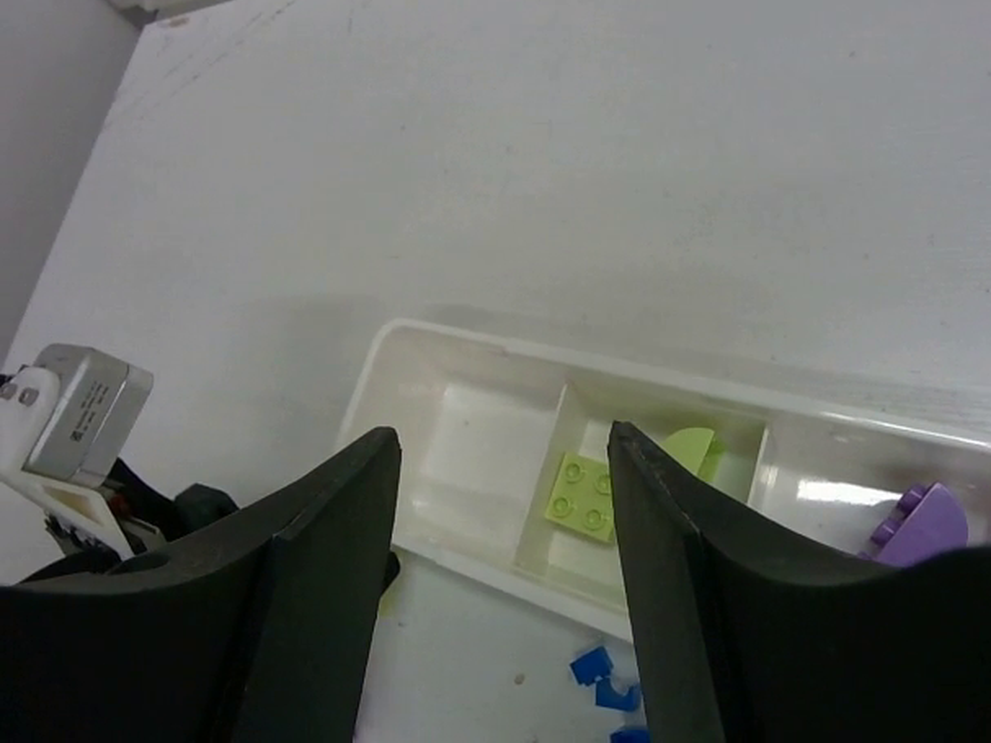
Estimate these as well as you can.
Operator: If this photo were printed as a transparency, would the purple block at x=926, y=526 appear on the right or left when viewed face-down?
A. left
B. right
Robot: A.
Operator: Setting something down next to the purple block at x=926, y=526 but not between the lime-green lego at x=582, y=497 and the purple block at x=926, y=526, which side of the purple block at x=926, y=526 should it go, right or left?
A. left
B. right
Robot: B.
